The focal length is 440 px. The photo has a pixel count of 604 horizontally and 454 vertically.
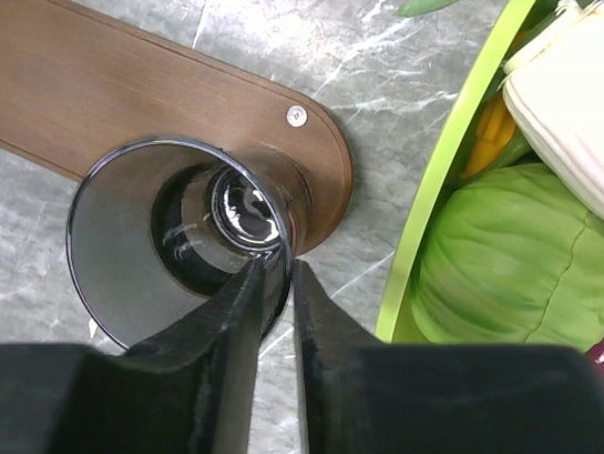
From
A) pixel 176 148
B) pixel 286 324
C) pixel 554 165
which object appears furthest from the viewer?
pixel 286 324

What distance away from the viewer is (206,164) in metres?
0.193

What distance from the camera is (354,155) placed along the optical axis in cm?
26.3

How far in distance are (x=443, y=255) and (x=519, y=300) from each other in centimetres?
3.3

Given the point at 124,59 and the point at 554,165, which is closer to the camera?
the point at 554,165

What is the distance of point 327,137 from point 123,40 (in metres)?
0.128

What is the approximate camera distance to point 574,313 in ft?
0.536

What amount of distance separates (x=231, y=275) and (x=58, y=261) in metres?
0.179

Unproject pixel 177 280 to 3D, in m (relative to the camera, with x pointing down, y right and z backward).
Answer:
(0.024, -0.055, -0.193)

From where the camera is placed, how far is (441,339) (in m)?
0.198

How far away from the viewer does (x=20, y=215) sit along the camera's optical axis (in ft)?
1.034

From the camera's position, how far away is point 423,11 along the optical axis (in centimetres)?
14.9

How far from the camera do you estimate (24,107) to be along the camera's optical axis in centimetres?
26.3

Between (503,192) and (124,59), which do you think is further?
(124,59)

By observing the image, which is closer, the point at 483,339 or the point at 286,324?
the point at 483,339

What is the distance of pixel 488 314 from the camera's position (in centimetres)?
17.1

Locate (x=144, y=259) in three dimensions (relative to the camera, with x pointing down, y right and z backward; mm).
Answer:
(13, -66, -182)

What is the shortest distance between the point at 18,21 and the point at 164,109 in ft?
0.340

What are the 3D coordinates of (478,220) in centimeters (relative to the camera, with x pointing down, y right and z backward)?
(-0.3, 7.1, -17.7)

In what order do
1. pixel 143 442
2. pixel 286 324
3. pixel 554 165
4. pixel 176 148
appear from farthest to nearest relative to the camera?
pixel 286 324, pixel 554 165, pixel 176 148, pixel 143 442

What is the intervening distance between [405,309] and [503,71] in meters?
0.110

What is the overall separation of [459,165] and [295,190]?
8.8cm

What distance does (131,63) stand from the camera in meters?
0.244
